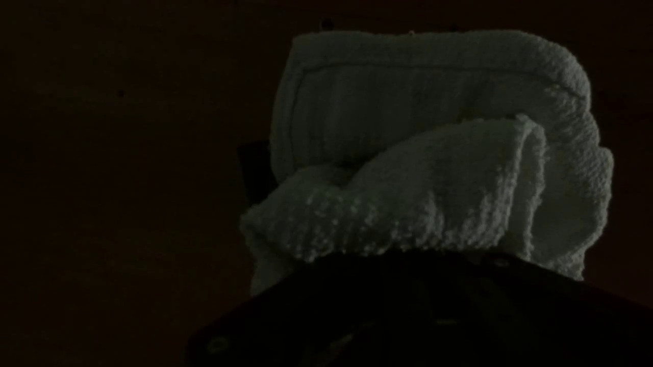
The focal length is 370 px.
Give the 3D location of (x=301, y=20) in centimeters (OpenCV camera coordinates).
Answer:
(-1.9, -11.8, 26.7)

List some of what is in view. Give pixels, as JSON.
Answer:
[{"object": "folded cloth", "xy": [428, 168]}, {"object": "box", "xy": [255, 171]}]

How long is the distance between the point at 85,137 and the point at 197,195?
98 millimetres

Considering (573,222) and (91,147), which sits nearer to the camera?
(573,222)

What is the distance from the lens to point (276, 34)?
27.0 cm

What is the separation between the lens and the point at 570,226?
0.148 meters

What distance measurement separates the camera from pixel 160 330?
0.319 m

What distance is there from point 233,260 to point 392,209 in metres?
0.211

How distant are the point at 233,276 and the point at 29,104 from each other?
0.684 ft

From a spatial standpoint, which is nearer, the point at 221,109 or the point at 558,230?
the point at 558,230

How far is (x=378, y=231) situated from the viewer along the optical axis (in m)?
0.122

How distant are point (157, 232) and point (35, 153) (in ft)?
0.379

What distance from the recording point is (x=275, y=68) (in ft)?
0.900

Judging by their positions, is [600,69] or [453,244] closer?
[453,244]

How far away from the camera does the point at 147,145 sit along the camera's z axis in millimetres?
291

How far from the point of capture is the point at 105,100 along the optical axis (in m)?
0.288

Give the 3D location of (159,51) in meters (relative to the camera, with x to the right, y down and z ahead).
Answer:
(-0.125, -0.099, 0.278)

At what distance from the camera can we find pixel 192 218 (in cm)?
29.9
